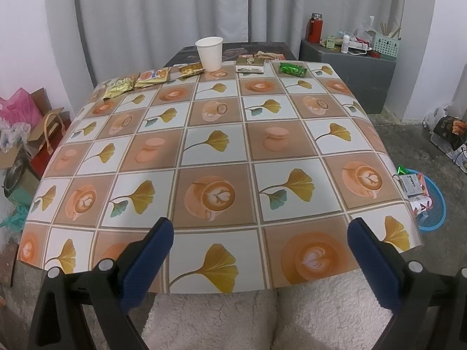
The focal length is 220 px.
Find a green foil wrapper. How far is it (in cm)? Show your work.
Position in the image: (293, 69)
Opposite edges: (279, 67), (306, 73)
Size in the image = √((306 - 279)² + (73 - 67)²) = 28 px
Real size ≈ 7.1 cm
Depth = focal length × real size / size in the image = 220 × 7.1 / 28 = 55.8 cm
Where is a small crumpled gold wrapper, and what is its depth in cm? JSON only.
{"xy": [190, 69], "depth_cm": 52.2}
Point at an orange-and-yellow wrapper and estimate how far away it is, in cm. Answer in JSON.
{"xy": [154, 77], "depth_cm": 51.0}
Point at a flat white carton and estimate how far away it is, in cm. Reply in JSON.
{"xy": [250, 65], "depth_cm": 52.1}
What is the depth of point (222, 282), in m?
0.182
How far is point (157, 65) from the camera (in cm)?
111.1
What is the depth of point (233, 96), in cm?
44.0
